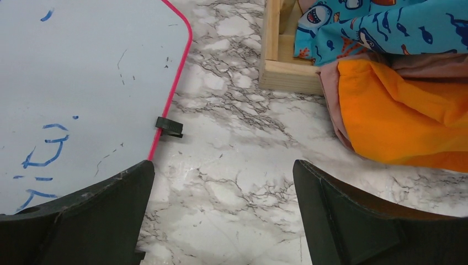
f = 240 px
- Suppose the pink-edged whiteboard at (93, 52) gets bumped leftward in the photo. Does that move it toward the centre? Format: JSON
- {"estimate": "no"}
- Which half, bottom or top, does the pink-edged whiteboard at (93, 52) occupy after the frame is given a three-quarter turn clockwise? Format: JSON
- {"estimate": "bottom"}
